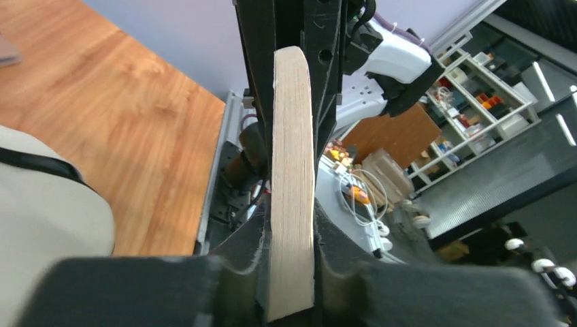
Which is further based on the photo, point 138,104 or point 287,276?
point 138,104

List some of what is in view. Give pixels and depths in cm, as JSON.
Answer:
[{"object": "black strap", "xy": [40, 167], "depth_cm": 30.8}, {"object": "bag", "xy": [40, 218], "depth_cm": 26.5}]

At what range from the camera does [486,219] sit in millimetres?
3756

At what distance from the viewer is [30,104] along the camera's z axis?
0.369 meters

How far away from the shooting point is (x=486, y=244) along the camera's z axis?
12.089 ft

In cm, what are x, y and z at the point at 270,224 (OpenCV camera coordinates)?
(-0.8, 2.0, 10.1)

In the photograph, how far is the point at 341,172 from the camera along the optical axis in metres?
0.963

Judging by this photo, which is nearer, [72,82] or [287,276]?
[287,276]

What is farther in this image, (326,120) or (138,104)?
(138,104)

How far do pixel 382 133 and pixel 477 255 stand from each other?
2.367 metres

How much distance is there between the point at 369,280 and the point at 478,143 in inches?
194.75

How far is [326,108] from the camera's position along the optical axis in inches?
7.91

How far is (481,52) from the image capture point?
4.807m

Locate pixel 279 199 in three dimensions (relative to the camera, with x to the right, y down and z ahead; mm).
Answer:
(-5, 12, 109)

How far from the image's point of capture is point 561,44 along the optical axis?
161.75 inches

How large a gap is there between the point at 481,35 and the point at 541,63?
46.50 inches

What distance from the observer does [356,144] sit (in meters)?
2.623

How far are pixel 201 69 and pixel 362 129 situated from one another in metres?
2.060
